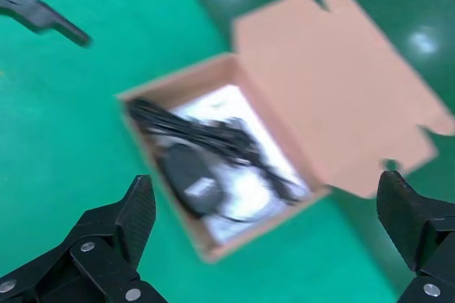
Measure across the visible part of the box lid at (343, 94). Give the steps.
Actual span ≈ 33.4 cm
Opposite edges: (266, 5), (409, 171)
Span in the image = √((409 − 266)² + (171 − 5)²) = 219 px
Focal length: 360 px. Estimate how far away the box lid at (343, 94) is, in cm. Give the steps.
Depth = focal length × actual span / span in the image = 360 × 33.4 / 219 = 54.9 cm
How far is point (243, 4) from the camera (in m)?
0.56
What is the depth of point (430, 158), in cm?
48.3
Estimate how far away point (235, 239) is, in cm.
39.6
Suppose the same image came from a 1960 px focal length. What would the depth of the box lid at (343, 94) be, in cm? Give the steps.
Depth = focal length × actual span / span in the image = 1960 × 33.4 / 219 = 298.9 cm
